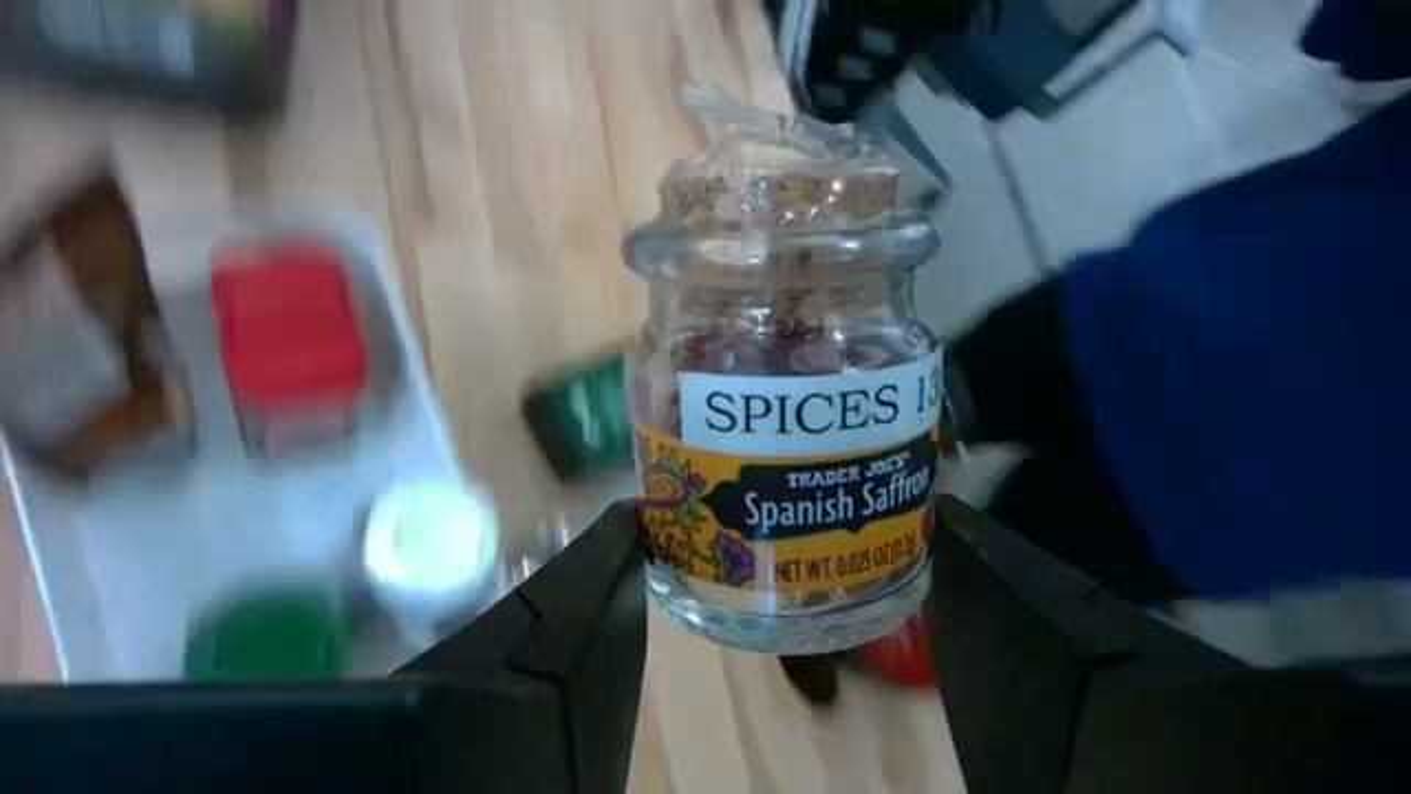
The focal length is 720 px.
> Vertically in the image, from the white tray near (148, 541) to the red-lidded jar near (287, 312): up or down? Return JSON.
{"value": "up"}
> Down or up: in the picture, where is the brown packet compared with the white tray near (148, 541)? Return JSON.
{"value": "up"}
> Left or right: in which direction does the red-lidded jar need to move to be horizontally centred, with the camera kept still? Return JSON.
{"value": "right"}
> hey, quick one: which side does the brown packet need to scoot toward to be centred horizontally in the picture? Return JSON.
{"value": "right"}
